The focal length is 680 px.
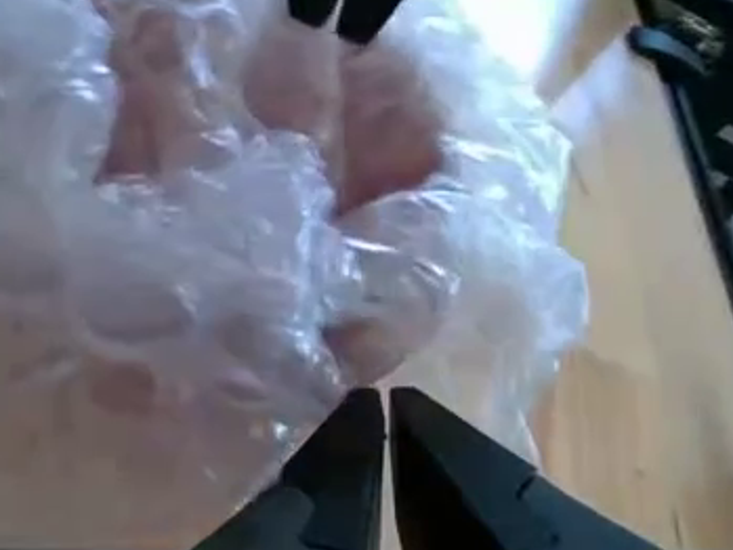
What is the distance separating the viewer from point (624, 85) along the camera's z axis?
43.5 cm

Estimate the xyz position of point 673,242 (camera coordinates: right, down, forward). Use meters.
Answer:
(0.147, -0.015, 0.344)

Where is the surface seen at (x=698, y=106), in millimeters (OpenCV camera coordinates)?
(286, -146, 623)

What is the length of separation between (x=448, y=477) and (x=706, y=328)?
0.278 metres

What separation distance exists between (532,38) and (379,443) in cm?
38.5

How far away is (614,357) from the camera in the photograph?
0.272 meters

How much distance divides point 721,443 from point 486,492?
0.783 ft

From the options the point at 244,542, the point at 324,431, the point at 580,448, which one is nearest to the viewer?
the point at 244,542

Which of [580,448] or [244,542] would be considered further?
[580,448]

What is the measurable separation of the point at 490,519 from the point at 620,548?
1.1 centimetres

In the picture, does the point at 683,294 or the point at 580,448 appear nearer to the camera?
the point at 580,448

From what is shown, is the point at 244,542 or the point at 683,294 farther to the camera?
the point at 683,294

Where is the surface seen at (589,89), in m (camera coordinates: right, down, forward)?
(0.128, -0.108, 0.412)

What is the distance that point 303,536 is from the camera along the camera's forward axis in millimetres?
59

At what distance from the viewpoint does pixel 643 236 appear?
0.337 m

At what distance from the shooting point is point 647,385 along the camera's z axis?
0.271m

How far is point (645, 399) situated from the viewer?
265 millimetres

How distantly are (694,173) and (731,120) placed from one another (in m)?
0.272

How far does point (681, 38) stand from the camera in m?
0.577

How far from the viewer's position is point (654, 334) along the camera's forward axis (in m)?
0.292

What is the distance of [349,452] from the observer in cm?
7.8

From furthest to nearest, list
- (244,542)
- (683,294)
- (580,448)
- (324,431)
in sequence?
(683,294) > (580,448) > (324,431) > (244,542)

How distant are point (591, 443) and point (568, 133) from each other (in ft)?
0.608
